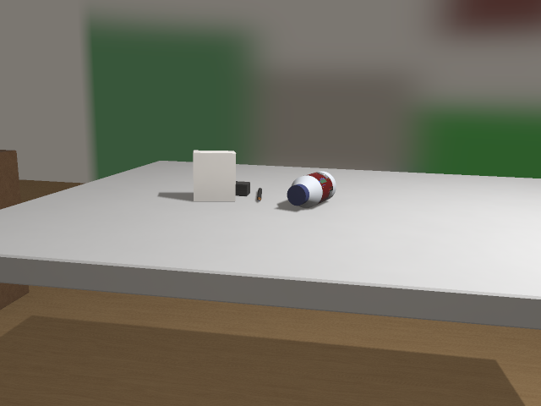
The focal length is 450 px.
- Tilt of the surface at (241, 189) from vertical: 0 degrees
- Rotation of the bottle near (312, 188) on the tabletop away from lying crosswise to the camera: 62 degrees
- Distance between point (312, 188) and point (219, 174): 14.8 centimetres
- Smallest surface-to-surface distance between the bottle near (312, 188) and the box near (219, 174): 8.7 centimetres
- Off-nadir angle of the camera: 78 degrees
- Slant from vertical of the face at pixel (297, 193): 0 degrees
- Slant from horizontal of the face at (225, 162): 90 degrees
